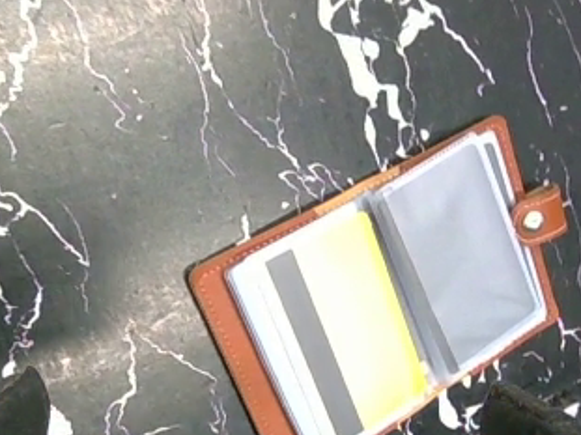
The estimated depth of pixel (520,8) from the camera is thirty-four centimetres.
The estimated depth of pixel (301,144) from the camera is thirty centimetres.
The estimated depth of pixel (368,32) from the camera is thirty-one centimetres.
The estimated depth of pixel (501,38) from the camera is thirty-four centimetres.
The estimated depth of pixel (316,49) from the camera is thirty centimetres.
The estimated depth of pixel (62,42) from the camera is twenty-six centimetres.
